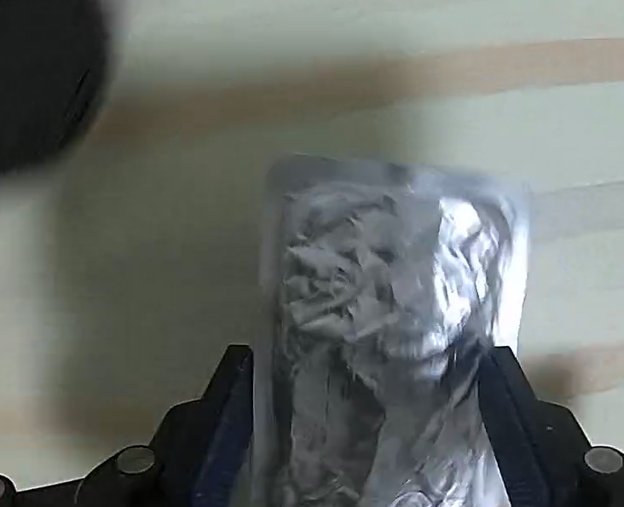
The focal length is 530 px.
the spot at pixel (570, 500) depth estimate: 3 inches
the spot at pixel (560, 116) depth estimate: 5 inches
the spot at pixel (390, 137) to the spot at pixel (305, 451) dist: 3 inches
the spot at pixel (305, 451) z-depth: 5 inches
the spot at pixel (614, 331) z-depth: 5 inches
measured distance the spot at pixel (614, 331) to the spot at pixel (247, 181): 4 inches
